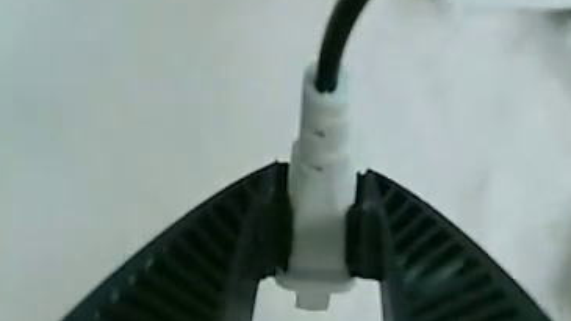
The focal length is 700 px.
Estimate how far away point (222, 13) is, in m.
0.236
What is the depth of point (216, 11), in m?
0.236
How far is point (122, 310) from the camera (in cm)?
9.4
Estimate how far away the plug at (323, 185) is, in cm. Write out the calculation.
True span ≈ 1.2 cm
Opposite edges: (289, 184), (356, 187)
Span in the image = √((356 - 289)² + (187 - 184)²) = 67 px
Distance = focal length × true span / span in the image = 700 × 1.2 / 67 = 12.5 cm
